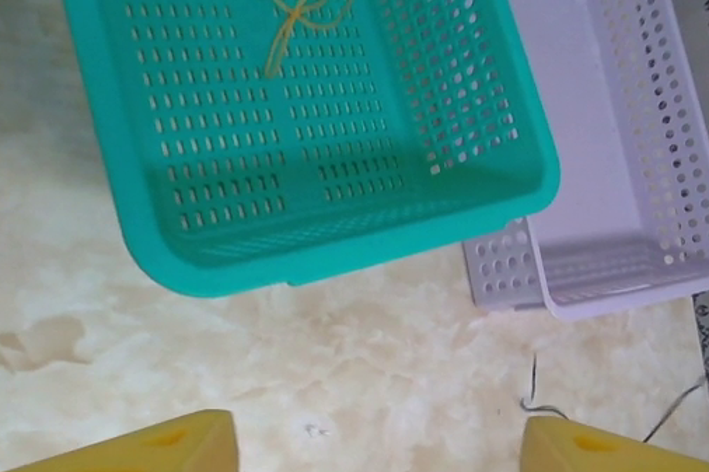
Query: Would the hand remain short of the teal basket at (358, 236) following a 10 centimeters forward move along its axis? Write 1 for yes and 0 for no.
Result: 1
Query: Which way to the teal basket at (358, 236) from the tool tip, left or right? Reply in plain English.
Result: In the photo, the teal basket at (358, 236) is found to the left of the gripper.
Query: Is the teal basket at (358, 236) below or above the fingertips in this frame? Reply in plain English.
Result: In the frame, the teal basket at (358, 236) is above the fingertips.
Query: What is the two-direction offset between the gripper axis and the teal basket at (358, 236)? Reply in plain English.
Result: Aligning the claw with the teal basket at (358, 236) in the gripper frame takes 1.1 centimeters to the left and 4.5 centimeters down.
